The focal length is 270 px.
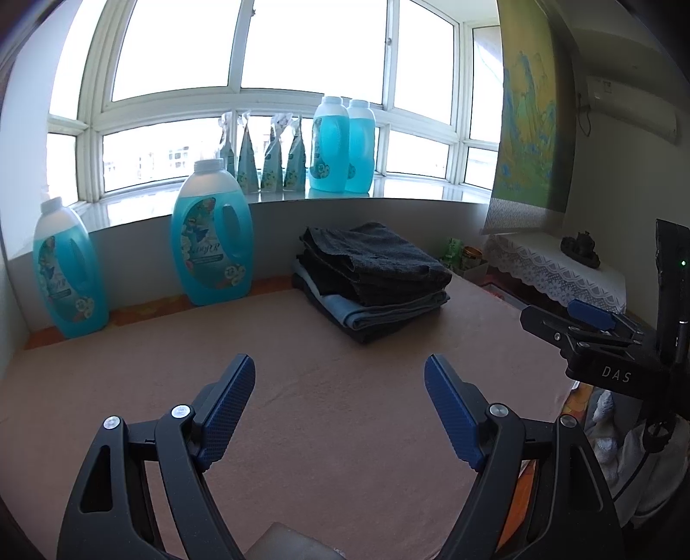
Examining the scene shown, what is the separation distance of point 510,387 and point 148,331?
62.0cm

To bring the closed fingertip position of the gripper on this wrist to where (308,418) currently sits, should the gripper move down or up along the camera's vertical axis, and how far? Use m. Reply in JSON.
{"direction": "down", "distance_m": 0.120}

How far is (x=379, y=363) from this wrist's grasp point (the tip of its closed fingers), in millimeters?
265

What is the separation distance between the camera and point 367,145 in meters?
0.646

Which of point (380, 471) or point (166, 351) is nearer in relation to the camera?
point (380, 471)

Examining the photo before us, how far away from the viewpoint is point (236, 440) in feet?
0.794

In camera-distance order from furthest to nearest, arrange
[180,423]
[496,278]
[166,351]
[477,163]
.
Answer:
[477,163]
[496,278]
[166,351]
[180,423]

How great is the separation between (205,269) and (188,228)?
8.4 centimetres

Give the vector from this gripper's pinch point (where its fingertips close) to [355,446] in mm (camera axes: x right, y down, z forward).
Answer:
(18, 140, 122)

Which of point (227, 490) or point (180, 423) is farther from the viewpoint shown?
point (227, 490)

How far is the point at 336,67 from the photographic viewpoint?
43.05 inches

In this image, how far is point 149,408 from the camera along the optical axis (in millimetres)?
250

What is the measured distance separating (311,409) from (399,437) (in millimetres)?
110

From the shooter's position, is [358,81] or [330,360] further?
[358,81]

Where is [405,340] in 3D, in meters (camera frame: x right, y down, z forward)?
(0.110, 0.091, 0.431)

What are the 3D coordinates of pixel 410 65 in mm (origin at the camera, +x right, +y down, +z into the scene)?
(456, -1426, 1228)

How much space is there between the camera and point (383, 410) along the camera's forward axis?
300mm

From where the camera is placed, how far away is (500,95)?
1274 mm

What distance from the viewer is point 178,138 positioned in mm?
922

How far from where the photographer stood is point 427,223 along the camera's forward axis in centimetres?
78.6

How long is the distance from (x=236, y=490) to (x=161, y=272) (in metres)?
0.457

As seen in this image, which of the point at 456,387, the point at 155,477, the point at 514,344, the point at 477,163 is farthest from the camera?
the point at 477,163

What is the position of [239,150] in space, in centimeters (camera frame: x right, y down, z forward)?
(-25.6, -34.5, 58.0)

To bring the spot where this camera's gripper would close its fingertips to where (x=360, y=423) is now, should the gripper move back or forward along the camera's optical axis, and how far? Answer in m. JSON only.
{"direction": "forward", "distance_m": 0.150}

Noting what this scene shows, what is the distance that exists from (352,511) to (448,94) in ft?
7.192

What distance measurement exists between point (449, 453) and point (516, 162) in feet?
3.705

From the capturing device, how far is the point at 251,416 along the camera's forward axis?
10.83 inches
